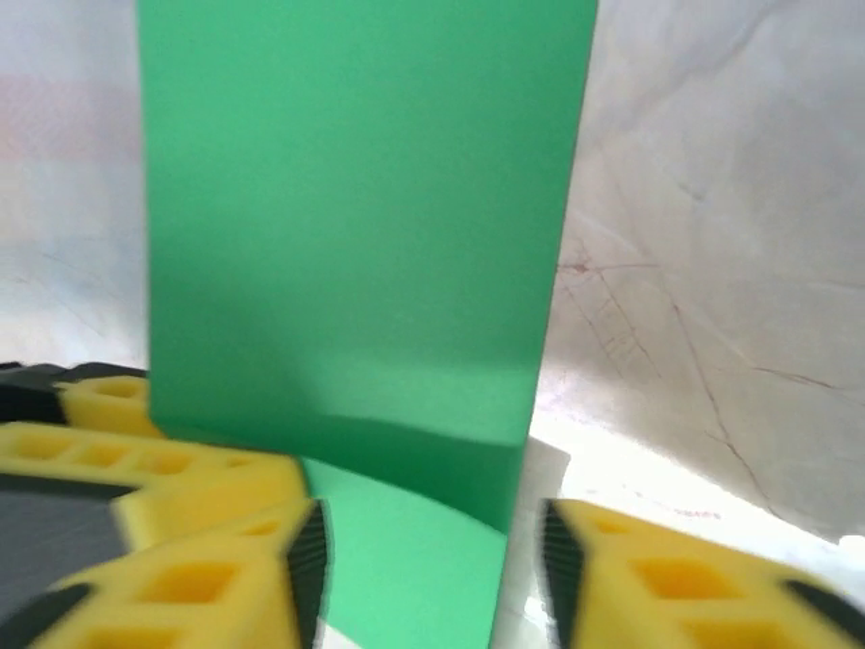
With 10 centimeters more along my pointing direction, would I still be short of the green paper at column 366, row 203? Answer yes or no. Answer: No
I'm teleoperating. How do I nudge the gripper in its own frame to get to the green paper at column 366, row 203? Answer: Left by 0.6 inches, up by 1.7 inches, forward by 2.1 inches
